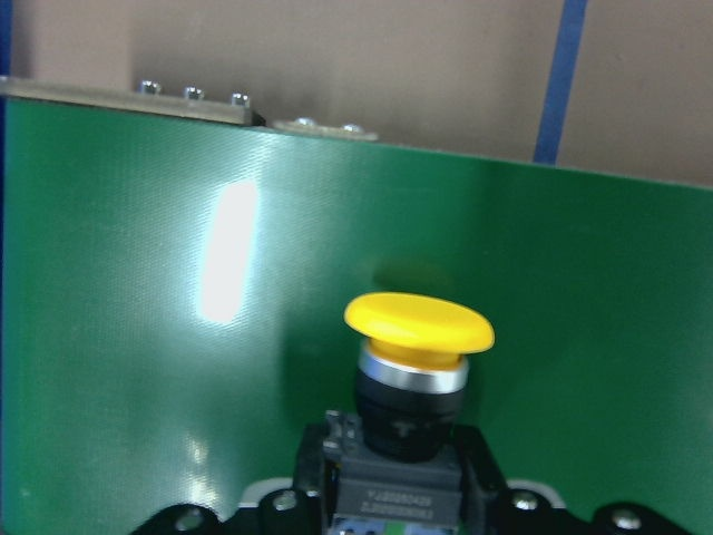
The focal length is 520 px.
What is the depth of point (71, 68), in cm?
22.2
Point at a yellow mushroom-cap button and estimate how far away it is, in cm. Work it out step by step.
Pixel: (417, 331)
Opposite edges: (345, 316), (491, 346)
Apparent span = sqrt((491 - 345)^2 + (346 - 316)^2) = 149 px
Real span ≈ 4.1 cm
Distance from the camera = focal length * real span / apparent span = 520 * 4.1 / 149 = 14.3 cm
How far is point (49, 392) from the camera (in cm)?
17.3
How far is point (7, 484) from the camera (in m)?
0.177
